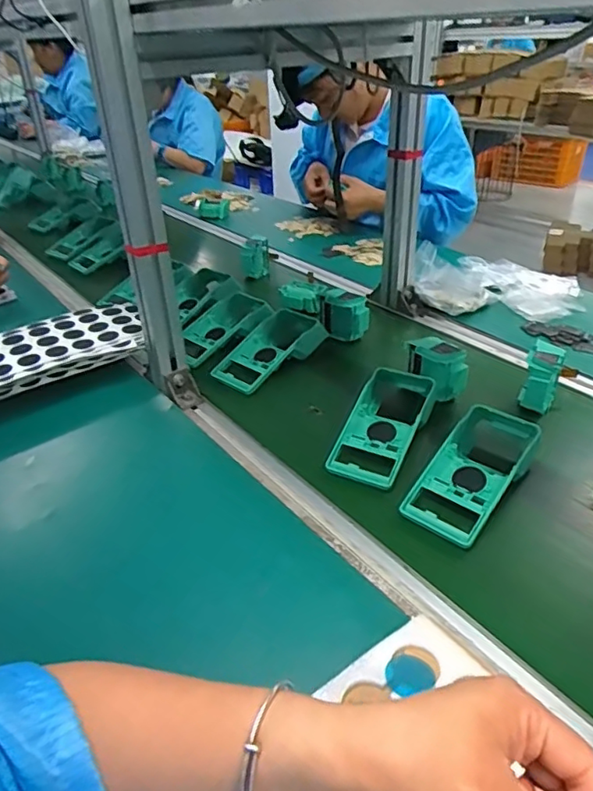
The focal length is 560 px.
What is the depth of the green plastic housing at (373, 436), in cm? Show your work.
Endpoints: (409, 373), (355, 482)
Real span ≈ 14.7 cm
Span in the image = √((409 - 355)² + (482 - 373)²) = 122 px
Distance = focal length · real span / span in the image = 560 · 14.7 / 122 = 67.5 cm
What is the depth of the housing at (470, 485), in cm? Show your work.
Endpoints: (517, 416), (433, 533)
Real span ≈ 15.5 cm
Span in the image = √((517 - 433)² + (533 - 416)²) = 144 px
Distance = focal length · real span / span in the image = 560 · 15.5 / 144 = 60.3 cm
